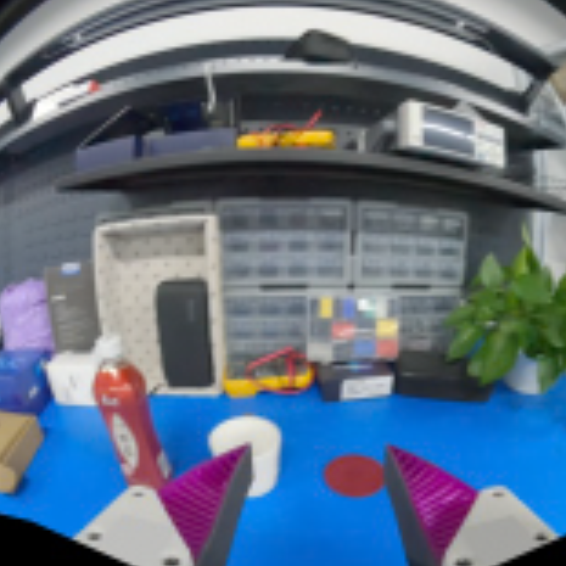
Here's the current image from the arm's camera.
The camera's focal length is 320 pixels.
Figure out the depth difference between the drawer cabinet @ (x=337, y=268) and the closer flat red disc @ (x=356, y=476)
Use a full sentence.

The depth of the drawer cabinet @ (x=337, y=268) exceeds that of the flat red disc @ (x=356, y=476) by 30.0 cm.

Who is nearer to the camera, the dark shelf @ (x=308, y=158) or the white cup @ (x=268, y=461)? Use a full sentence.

Between the white cup @ (x=268, y=461) and the dark shelf @ (x=308, y=158), the nearer to the camera turns out to be the white cup.

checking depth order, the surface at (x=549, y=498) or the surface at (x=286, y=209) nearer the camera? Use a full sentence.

Between the surface at (x=549, y=498) and the surface at (x=286, y=209), the one more in the foreground is the surface at (x=549, y=498).

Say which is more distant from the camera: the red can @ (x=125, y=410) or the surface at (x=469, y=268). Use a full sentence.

Between the red can @ (x=125, y=410) and the surface at (x=469, y=268), the object deeper in the scene is the surface at (x=469, y=268).

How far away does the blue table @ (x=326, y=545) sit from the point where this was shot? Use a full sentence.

The distance between the lens and the blue table @ (x=326, y=545) is 26.1 cm.

